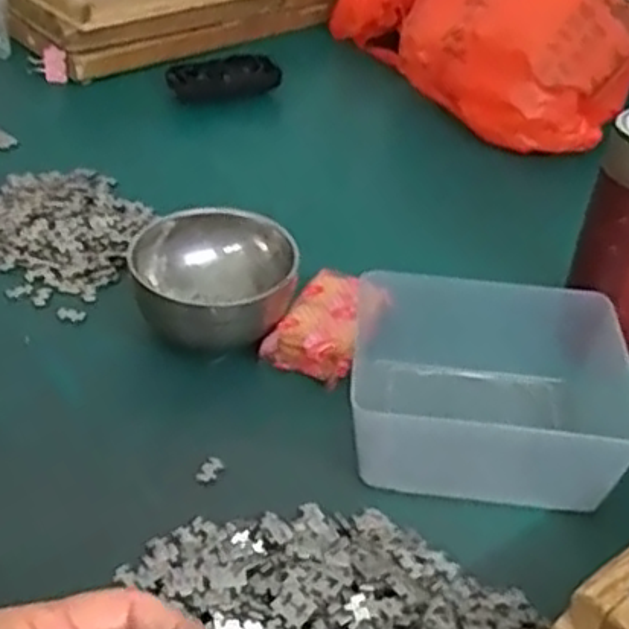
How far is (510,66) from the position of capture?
31.73 inches

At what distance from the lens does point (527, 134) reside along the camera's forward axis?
827 millimetres

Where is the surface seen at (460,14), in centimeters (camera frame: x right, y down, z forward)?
(13.3, -27.2, 84.0)

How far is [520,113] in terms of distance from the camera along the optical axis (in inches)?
31.56

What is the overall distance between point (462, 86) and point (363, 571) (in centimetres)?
51.1

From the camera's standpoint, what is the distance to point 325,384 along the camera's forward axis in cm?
59.9

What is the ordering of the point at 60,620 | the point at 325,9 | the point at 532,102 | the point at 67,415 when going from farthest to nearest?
the point at 325,9 > the point at 532,102 > the point at 67,415 > the point at 60,620

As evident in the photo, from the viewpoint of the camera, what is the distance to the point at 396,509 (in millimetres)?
534

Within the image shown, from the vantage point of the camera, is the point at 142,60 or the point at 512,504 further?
the point at 142,60

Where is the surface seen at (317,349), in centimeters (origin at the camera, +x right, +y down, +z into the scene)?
(0.2, 2.2, 58.9)

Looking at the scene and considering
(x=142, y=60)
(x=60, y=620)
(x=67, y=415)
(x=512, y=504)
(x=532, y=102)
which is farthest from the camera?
(x=142, y=60)

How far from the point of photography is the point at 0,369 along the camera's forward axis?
0.60 meters

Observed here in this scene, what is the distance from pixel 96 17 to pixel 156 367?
1.449 ft

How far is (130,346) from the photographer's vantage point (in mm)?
622

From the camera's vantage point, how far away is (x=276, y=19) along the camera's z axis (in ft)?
3.40

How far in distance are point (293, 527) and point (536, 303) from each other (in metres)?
0.21

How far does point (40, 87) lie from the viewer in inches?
36.48

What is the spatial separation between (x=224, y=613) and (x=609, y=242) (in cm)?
31.9

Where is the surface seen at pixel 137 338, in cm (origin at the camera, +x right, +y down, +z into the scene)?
(-11.9, 1.6, 62.7)

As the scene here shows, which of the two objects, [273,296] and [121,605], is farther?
[273,296]

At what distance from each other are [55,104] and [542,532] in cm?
64.4

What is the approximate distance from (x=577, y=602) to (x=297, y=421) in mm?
223

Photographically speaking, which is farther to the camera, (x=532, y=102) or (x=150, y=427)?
(x=532, y=102)
